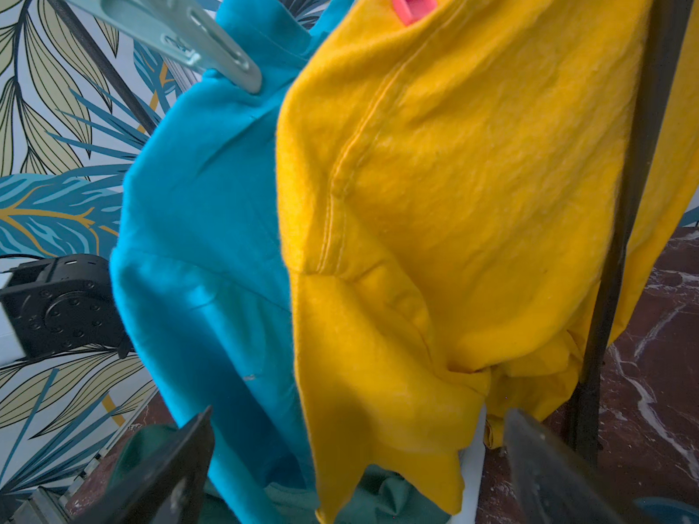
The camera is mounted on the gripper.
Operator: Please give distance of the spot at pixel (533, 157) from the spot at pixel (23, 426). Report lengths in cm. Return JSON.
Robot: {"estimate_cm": 86.0}
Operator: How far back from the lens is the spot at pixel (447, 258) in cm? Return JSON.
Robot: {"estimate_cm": 16.3}
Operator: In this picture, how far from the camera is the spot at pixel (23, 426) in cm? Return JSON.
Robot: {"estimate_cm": 55.4}
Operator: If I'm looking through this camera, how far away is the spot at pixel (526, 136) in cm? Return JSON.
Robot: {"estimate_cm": 14.4}
